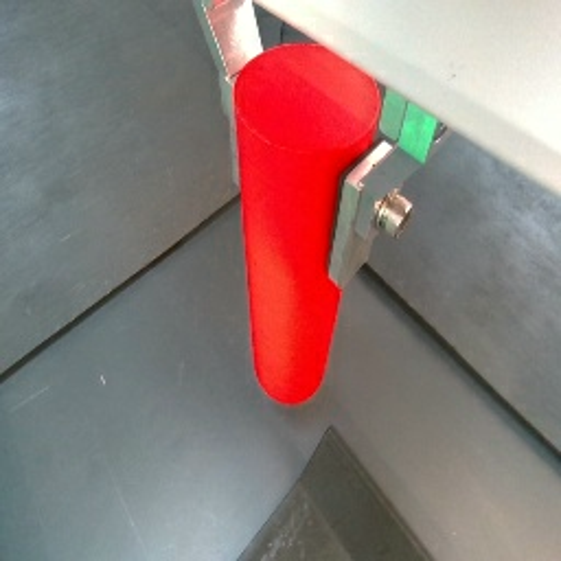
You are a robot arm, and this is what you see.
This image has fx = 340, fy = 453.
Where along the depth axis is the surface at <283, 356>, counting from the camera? 192 millimetres.
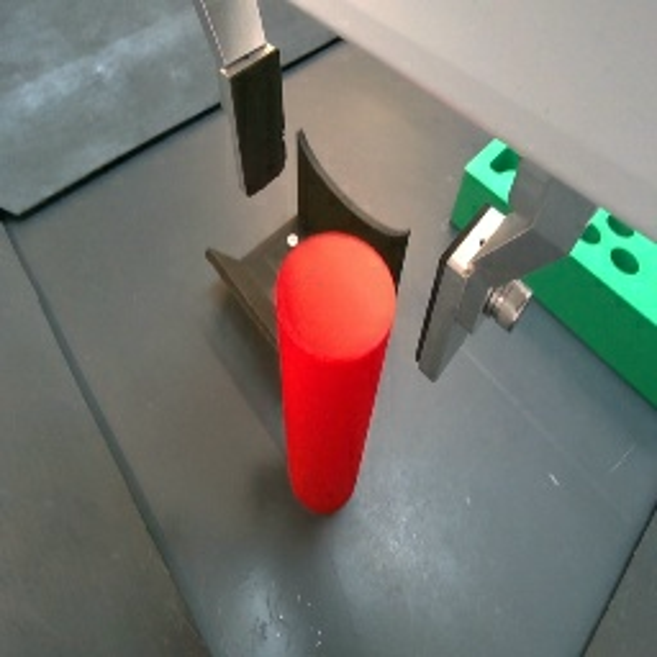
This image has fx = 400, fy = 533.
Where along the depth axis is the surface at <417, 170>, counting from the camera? 432 millimetres.
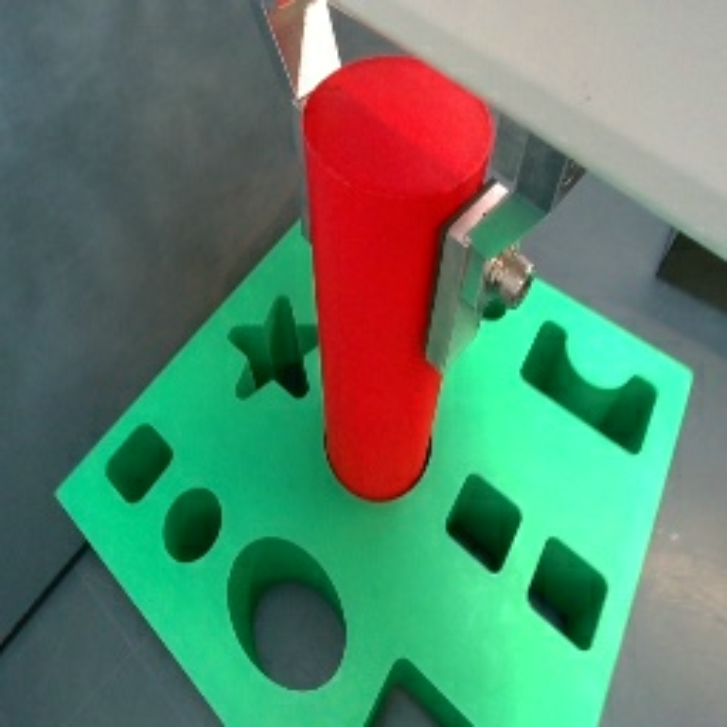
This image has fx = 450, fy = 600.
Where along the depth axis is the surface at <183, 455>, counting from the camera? 217 millimetres.
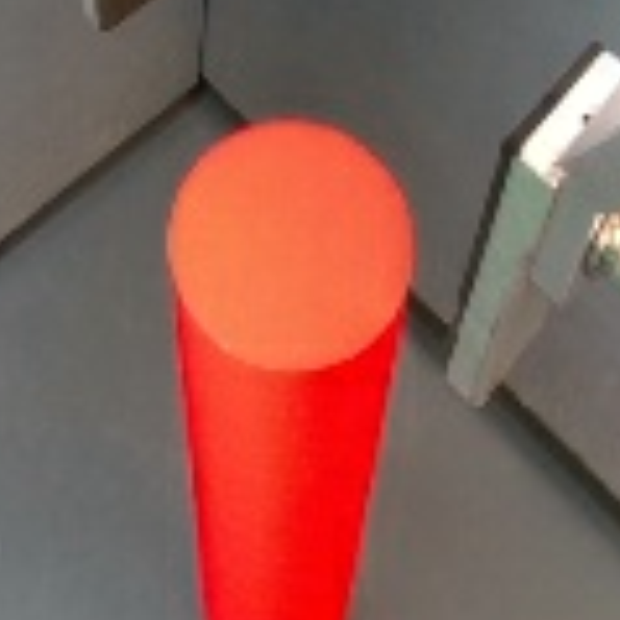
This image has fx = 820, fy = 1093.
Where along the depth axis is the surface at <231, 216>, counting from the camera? 169 millimetres.
